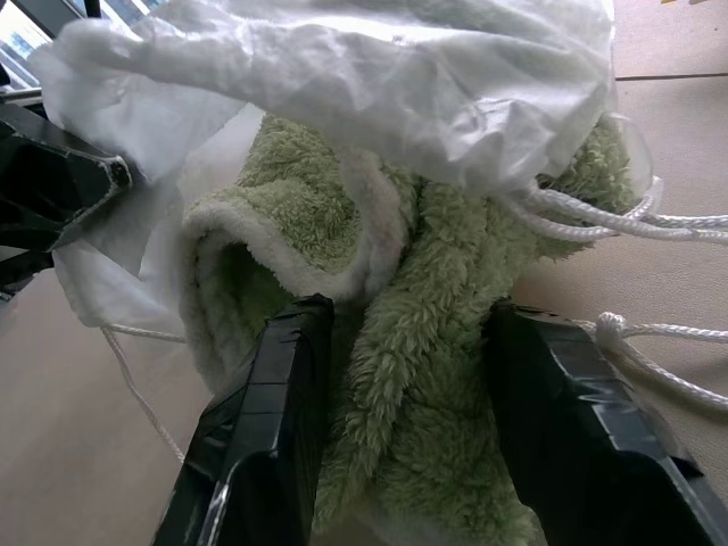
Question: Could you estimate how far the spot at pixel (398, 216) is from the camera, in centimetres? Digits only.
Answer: 8.2

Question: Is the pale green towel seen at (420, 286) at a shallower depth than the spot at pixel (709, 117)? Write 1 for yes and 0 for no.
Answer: 1

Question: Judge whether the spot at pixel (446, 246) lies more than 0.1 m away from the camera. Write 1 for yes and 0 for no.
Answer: 0

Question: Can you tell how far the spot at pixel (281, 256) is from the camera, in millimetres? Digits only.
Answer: 94

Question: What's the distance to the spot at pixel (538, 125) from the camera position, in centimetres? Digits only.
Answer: 7.3

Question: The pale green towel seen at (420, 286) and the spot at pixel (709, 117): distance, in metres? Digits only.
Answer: 0.132

